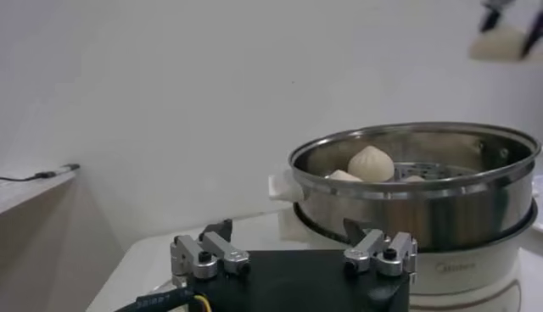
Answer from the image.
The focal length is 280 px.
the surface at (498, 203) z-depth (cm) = 26
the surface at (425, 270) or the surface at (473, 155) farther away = surface at (473, 155)
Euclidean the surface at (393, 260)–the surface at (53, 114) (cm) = 76
